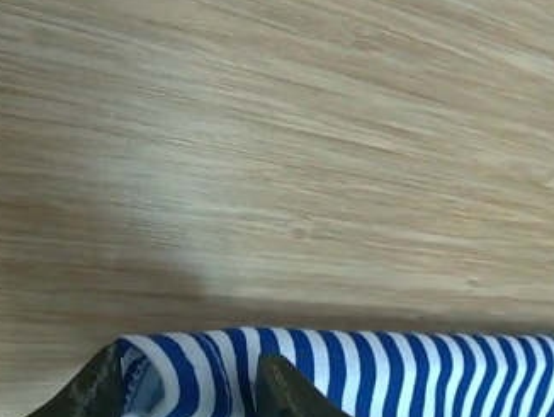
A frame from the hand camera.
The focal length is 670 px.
> how far between pixel (160, 358) and pixel (320, 368)
Use centimetres. Write numbers in words.
Five centimetres
> Does pixel (160, 358) or pixel (291, 181) sit farther from the camera?
Pixel (291, 181)
> Estimate how far from the lens pixel (128, 405) is. Use centimetres. Write numbers in words.
Fourteen centimetres
> I'm trying to figure out if pixel (393, 409) or pixel (46, 279) is closer to the camera. Which?
Pixel (46, 279)
